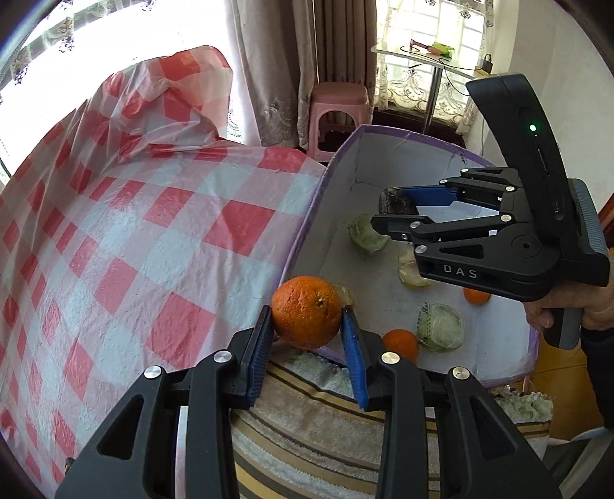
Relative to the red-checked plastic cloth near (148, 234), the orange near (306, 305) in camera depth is closer.
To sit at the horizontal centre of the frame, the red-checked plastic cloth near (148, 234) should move right.
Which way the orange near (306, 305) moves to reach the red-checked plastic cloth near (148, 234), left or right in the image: left.
